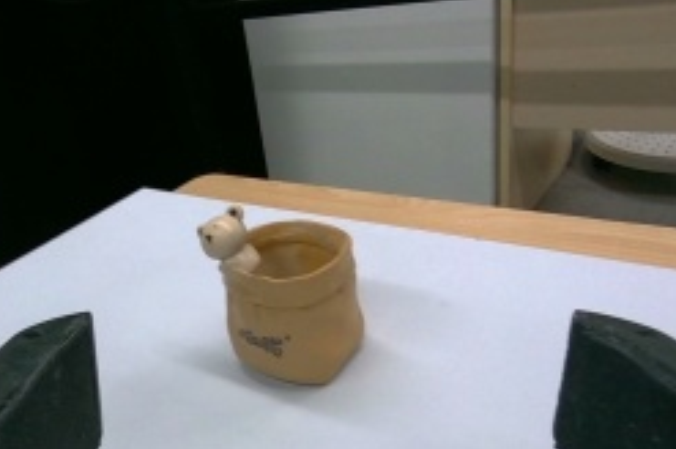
Prompt: For a two-finger grasp, how wide is the small tan pouch-shaped holder located at (294, 310)? Tell me briefly.
Response: About 7.5cm across.

